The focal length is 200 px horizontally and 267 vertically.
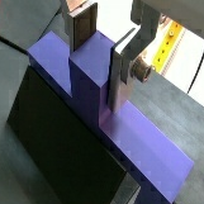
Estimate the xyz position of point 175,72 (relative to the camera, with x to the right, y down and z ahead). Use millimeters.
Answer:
(242, -71, 682)

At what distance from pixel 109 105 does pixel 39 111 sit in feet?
0.228

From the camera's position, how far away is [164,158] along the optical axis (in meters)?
0.142

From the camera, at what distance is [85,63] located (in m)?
0.136

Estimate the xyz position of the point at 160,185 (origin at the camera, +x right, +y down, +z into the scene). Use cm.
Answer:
(3.9, 4.2, 13.2)

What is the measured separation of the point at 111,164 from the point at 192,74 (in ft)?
1.992

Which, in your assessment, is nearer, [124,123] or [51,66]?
[124,123]

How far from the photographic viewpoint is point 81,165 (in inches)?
5.86

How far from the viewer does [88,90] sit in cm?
13.8

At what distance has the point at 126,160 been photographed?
0.143 meters

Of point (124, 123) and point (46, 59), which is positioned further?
point (46, 59)

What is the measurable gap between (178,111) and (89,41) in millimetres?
340

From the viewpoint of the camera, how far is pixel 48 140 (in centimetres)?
16.6

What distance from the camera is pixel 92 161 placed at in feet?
0.476

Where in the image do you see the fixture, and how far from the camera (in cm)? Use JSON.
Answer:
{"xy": [60, 161], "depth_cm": 15.8}

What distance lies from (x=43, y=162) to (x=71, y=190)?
0.033 metres

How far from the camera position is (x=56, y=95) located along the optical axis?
168mm

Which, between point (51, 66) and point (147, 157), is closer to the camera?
point (147, 157)
